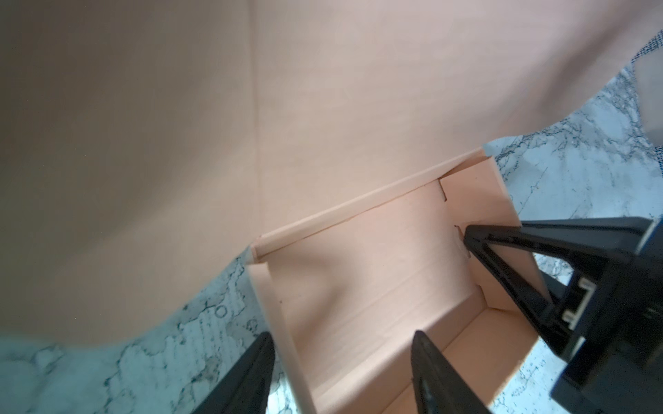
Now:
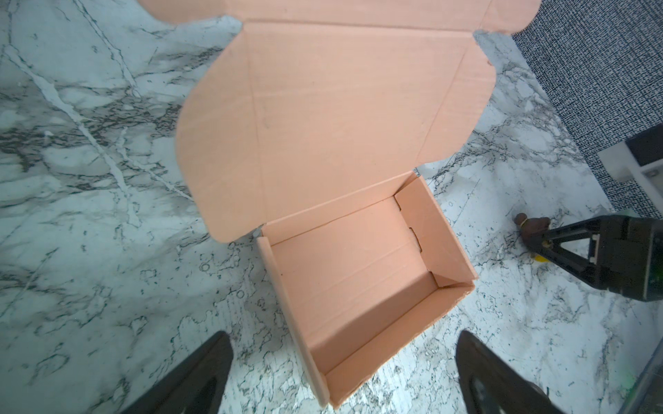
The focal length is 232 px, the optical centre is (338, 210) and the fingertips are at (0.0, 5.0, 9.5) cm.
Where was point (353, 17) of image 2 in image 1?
out of view
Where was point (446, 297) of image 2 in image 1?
[501, 329]
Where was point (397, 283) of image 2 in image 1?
[438, 305]
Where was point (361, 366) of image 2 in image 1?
out of view
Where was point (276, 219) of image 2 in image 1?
[276, 229]
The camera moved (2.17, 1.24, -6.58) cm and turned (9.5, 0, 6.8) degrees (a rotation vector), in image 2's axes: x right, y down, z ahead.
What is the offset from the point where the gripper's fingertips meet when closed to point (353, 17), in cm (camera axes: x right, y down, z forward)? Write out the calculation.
In image 1: out of view, so can't triangulate
Depth by eye ≈ 9.0 cm
Right of the camera ≈ 0.5 cm
Down from the camera ≈ -7.1 cm
From the fingertips = (right, down, depth) − fingertips = (0.5, -7.1, 9.0) − (0.0, 5.0, 9.5) = (0.5, -12.1, -0.5) cm
Between the fingers? no
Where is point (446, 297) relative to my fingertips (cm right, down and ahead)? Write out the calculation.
In image 1: (501, 329)
Lens distortion: small
With the camera's turn undone = (501, 329) rotated by (-9.5, 0, -6.8) degrees = (534, 359)
Shift in x = 534 − 446 = 88 px
Pixels from centre = 534 − 338 = 196 px
Depth = (focal length × move right − pixels from centre × move ahead) / shift = (232 × 2.17 − 196 × (-6.58)) / 88 = (503.44 − (-1289.68)) / 88 = 1793.12 / 88 = 20.4 cm
Right of the camera ≈ 9.4 cm
Down from the camera ≈ 7.1 cm
From the fingertips = (right, down, depth) − fingertips = (9.4, 7.1, 20.4) − (0.0, 5.0, 9.5) = (9.4, 2.1, 10.9) cm
Between the fingers? no
